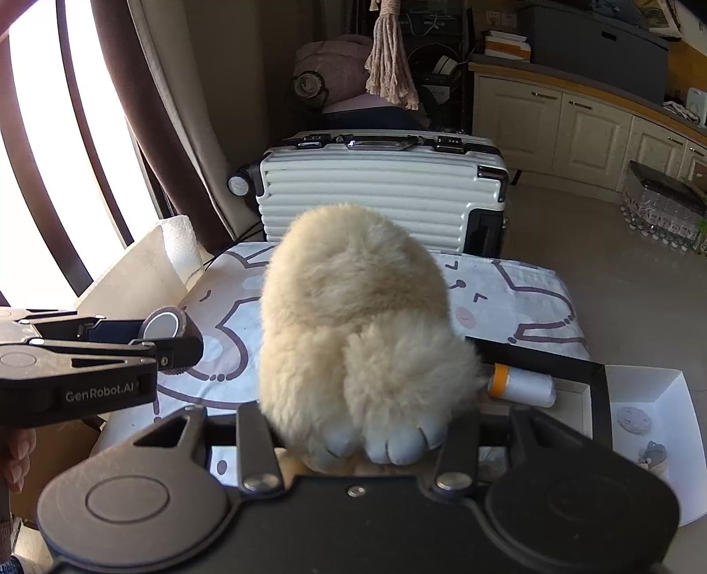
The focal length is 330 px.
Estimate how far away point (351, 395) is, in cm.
8.3
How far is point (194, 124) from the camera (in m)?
0.475
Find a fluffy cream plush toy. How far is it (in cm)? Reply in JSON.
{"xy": [353, 326], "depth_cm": 9.1}
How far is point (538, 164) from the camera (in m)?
1.141
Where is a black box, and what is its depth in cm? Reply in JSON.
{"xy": [552, 360], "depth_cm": 35.1}
